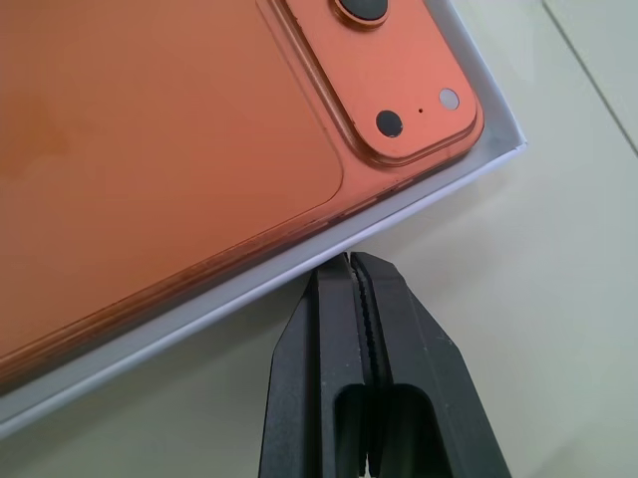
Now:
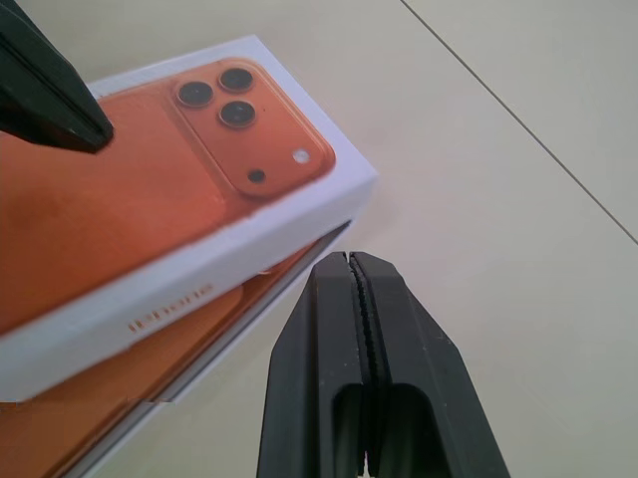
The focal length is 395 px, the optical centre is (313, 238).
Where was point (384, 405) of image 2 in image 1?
on the gripper
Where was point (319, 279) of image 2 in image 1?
on the gripper
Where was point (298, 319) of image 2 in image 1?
on the gripper
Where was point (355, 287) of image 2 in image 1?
on the gripper
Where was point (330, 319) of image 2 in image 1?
on the gripper
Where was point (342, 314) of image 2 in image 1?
on the gripper
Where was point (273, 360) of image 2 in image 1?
on the gripper
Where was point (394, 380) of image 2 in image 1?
on the gripper
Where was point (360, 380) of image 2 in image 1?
on the gripper
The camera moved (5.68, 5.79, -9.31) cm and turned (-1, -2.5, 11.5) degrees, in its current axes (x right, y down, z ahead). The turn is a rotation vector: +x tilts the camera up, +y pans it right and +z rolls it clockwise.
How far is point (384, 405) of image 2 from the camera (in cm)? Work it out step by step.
Match in image 1: it moves with the camera, so can't triangulate
Depth ≈ 6.0 cm
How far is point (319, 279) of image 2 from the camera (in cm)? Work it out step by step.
Match in image 1: it moves with the camera, so can't triangulate
Depth ≈ 7.8 cm
